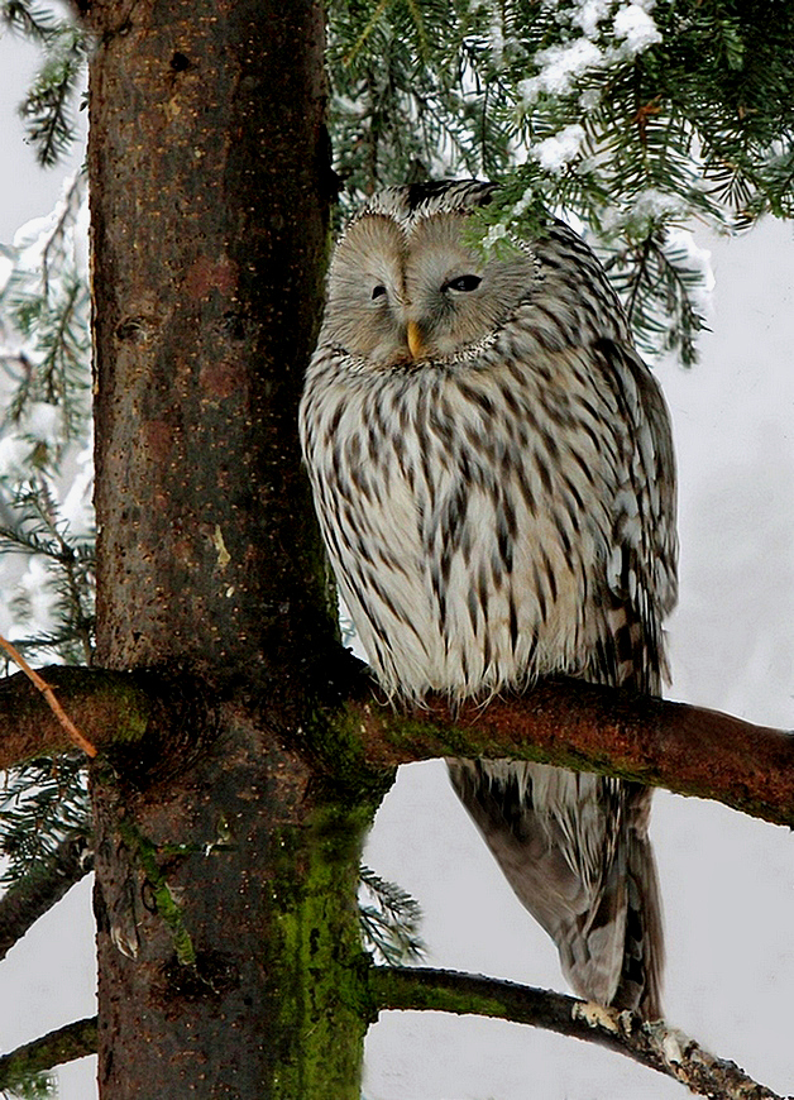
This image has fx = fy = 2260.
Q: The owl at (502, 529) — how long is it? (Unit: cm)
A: 54 cm.
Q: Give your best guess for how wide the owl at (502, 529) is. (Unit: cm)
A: About 22 cm across.
